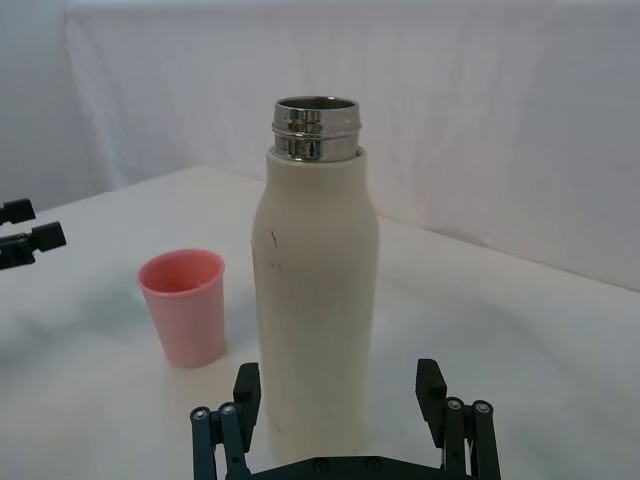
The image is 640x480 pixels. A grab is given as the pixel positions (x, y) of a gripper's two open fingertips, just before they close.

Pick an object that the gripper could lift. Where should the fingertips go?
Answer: [[129, 310], [239, 287]]

